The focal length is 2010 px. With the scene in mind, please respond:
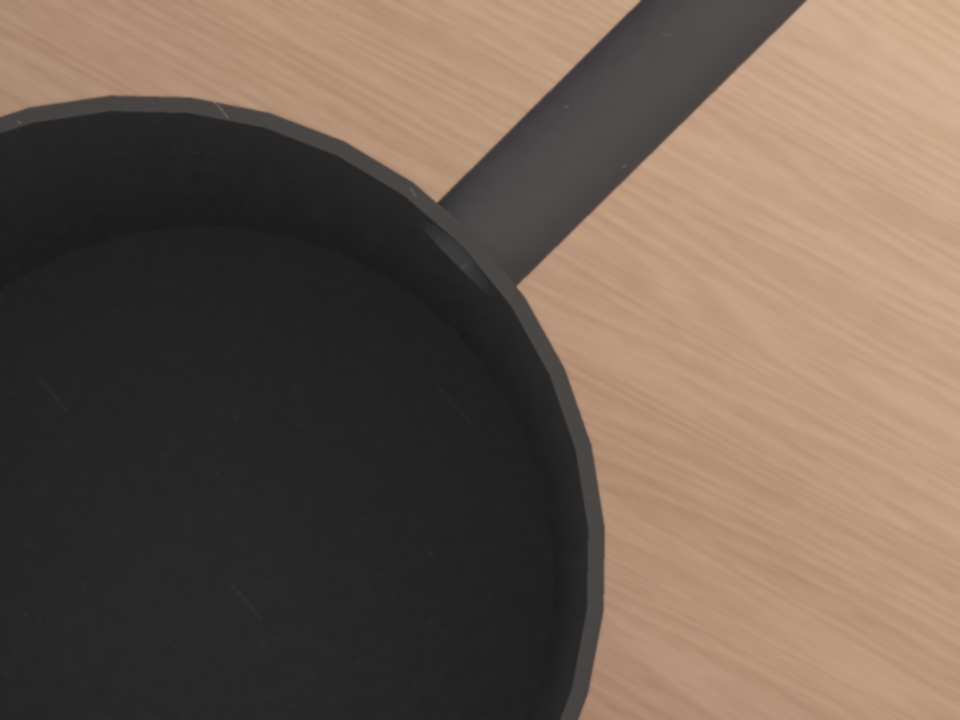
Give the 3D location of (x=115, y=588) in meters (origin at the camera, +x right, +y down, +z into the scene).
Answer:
(-0.081, 0.051, 0.448)

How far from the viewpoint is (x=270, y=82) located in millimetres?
468

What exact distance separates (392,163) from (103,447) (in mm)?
93

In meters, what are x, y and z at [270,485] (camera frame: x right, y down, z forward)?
(-0.047, 0.028, 0.451)

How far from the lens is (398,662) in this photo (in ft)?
1.462

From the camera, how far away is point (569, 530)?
40.0cm

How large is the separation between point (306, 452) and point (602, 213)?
0.287ft

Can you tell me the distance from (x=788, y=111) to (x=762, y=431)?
0.075m

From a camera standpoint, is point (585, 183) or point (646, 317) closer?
point (585, 183)

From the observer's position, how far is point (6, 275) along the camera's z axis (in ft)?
1.480

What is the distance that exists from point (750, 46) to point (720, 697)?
0.156m

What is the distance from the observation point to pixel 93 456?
452 millimetres

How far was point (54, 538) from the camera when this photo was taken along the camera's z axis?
1.474 feet

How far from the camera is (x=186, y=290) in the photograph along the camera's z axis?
457 mm

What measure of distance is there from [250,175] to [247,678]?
0.374ft

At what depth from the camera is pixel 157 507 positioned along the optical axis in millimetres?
450

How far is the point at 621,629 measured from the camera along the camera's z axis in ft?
1.479

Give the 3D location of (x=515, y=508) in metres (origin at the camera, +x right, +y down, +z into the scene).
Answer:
(0.008, 0.033, 0.450)

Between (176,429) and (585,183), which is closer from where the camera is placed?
(585,183)

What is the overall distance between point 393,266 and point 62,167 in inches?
3.06
